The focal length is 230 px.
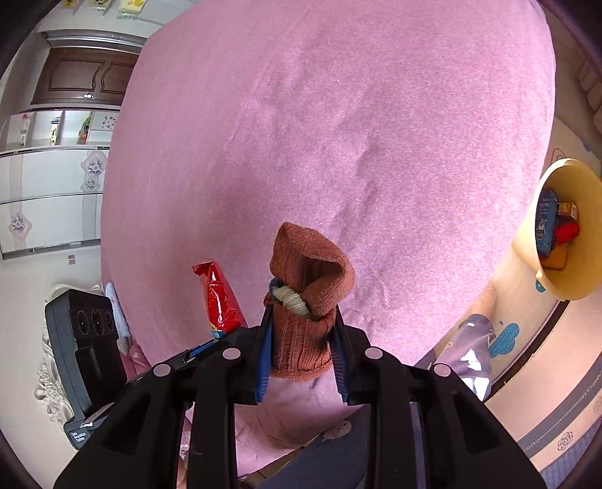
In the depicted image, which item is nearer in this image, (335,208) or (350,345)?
(350,345)

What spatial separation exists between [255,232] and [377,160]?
188 millimetres

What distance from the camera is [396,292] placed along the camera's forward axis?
8.13 inches

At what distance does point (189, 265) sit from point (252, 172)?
0.26 metres

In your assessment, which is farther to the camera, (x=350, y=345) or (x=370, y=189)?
(x=370, y=189)

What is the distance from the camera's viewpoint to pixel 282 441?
36.1 centimetres

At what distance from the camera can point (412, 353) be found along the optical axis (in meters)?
0.22

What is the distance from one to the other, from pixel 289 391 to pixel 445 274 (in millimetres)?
279

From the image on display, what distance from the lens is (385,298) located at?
21.3cm

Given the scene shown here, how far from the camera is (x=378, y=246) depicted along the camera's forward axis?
0.696ft

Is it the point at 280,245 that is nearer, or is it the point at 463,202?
the point at 280,245

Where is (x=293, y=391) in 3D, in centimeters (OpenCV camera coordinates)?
(-0.9, 21.1, 30.8)

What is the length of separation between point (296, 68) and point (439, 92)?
18.8cm

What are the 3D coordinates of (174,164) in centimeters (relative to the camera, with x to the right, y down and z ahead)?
(-28.7, -20.1, 44.6)

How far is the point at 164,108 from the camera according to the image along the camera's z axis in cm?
47.7

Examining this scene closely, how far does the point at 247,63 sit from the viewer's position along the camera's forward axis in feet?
0.93

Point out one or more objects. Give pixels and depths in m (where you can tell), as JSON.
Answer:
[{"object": "pink bed cover", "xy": [338, 131], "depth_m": 0.220}, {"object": "rolled brown sock", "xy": [301, 301], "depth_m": 0.102}, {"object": "yellow bin", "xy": [527, 248]}, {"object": "patterned floor mat", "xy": [564, 413]}, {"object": "wrapper", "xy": [220, 296], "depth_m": 0.154}]

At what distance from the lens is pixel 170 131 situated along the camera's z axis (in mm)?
456
